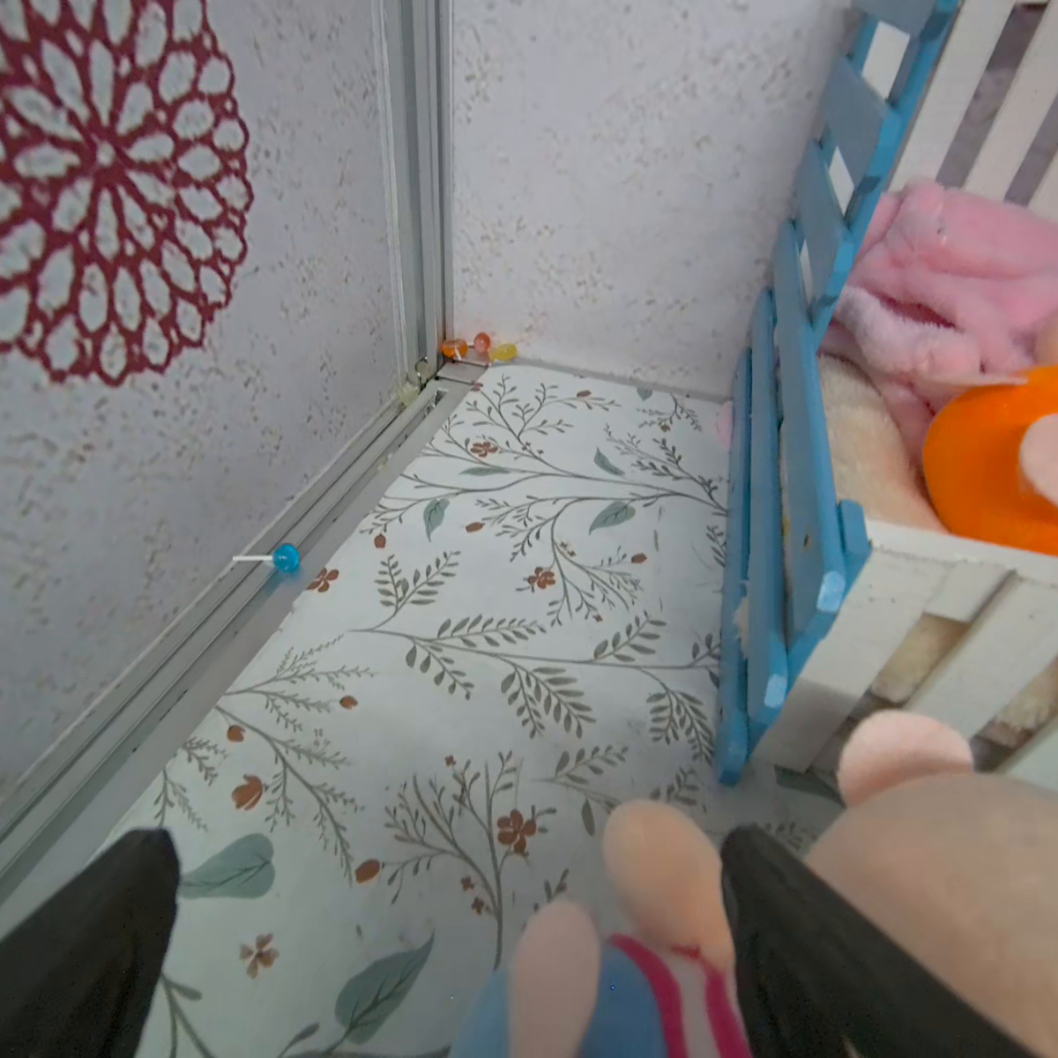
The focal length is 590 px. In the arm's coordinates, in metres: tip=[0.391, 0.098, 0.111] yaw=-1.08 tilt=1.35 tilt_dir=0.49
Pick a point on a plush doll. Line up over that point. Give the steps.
Plush doll: at (936, 899)
Going straight down, the gripper lands at: (464, 1040)
Offset right in the image: about 0.083 m
Offset up in the image: about -0.002 m
Image right, in the arm's axes = (cos(yaw), sin(yaw)) = (cos(-1.08), sin(-1.08)) = (0.471, -0.882)
Image up, in the arm's axes = (-sin(yaw), cos(yaw)) = (0.882, 0.471)
Move = offset right * image right + offset up * image up = 0.083 * (0.471, -0.882) + (-0.002) * (0.882, 0.471) = (0.037, -0.074) m
Target = tip + move = (0.391, 0.098) + (0.037, -0.074) = (0.428, 0.024) m
Length of the move = sqrt(0.037^2 + (-0.074)^2) = 0.083 m
Already lined up (within 0.02 m)? 0.083 >= 0.02, so no
